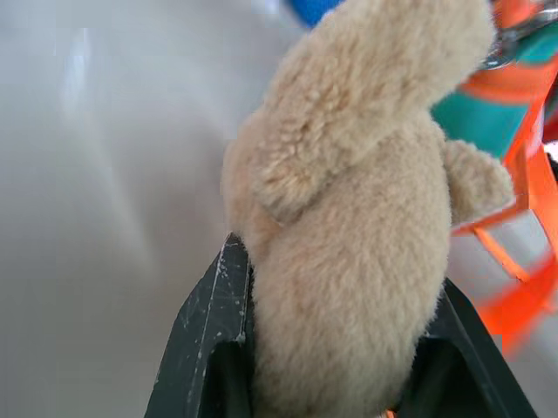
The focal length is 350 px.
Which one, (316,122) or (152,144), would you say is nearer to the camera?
(316,122)

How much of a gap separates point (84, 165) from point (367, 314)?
5.74 inches

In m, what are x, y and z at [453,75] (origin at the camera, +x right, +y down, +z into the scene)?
(0.031, -0.024, 0.061)

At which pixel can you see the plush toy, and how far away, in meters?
(349, 236), 0.059 meters

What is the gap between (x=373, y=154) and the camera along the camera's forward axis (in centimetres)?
6.3

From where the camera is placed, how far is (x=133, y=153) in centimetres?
17.3

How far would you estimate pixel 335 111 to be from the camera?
6.0 cm

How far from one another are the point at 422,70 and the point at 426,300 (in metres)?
0.040

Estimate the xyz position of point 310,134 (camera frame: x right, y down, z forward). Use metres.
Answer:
(0.006, -0.013, 0.061)

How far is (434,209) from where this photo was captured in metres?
0.062

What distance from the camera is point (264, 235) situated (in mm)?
70

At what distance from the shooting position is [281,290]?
0.201ft

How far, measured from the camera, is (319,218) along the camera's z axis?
0.204 ft

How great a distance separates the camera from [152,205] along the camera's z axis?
157 mm

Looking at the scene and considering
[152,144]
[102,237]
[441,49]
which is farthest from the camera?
[152,144]

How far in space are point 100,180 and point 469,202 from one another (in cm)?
14.4

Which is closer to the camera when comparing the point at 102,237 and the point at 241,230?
the point at 241,230

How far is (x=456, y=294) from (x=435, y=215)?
0.055ft
